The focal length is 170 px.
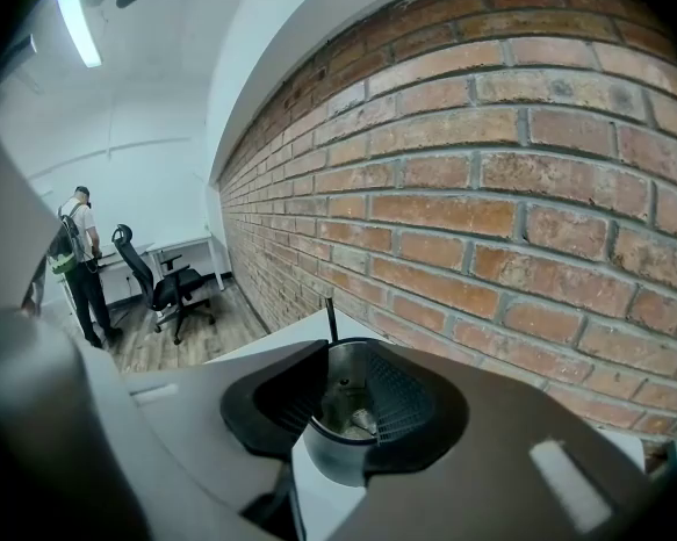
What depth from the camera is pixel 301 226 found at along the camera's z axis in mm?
515

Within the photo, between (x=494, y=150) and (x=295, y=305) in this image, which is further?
(x=295, y=305)

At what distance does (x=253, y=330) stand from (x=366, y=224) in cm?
150.0

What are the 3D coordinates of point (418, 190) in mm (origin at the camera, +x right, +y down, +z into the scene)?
(119, -118, 231)

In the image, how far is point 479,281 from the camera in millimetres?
199

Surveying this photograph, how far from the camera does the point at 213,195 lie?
2038mm

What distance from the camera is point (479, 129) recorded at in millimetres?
140

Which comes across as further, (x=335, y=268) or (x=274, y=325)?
(x=274, y=325)

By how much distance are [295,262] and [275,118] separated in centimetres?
53.1

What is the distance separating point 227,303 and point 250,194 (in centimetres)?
148.6

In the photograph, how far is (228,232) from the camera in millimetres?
1886

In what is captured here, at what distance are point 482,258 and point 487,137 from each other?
0.510 feet

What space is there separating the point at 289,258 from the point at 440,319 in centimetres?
52.9

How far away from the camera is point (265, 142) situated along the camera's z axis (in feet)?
1.931

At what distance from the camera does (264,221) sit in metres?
0.763

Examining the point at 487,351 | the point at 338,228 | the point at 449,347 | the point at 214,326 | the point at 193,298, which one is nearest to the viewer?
the point at 487,351

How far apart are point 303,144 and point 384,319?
48.8 cm

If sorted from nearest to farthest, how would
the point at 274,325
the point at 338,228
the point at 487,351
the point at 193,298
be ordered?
the point at 487,351 → the point at 338,228 → the point at 274,325 → the point at 193,298

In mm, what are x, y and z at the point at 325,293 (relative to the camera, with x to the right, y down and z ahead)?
(-37, 65, 505)

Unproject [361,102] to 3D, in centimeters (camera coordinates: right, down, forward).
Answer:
(3.9, -31.2, 24.6)

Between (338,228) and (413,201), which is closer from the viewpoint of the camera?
(413,201)

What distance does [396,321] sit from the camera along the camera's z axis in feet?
1.091

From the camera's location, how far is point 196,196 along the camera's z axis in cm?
194.9
